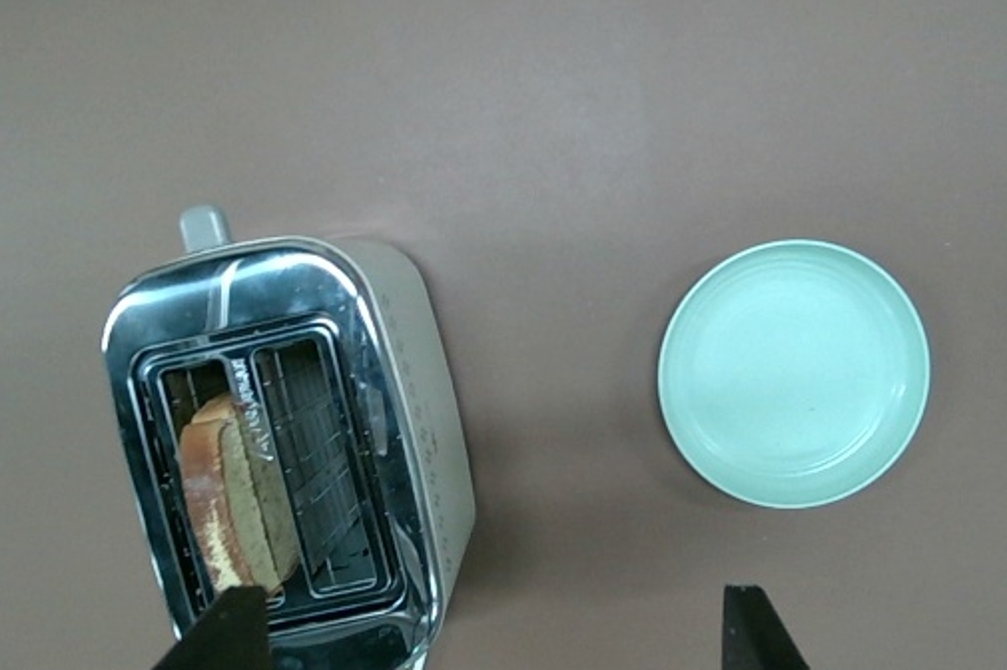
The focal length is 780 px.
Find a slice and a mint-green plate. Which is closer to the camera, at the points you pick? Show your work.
Slice: pixel (236, 499), depth: about 38.1 cm
Mint-green plate: pixel (794, 351), depth: about 57.8 cm
Compare the depths: 38.1 < 57.8
Closer: slice
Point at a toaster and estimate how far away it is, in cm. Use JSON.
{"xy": [316, 332], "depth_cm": 40.5}
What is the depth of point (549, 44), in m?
0.568
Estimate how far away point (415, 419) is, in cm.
43.2
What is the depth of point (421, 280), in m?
0.564
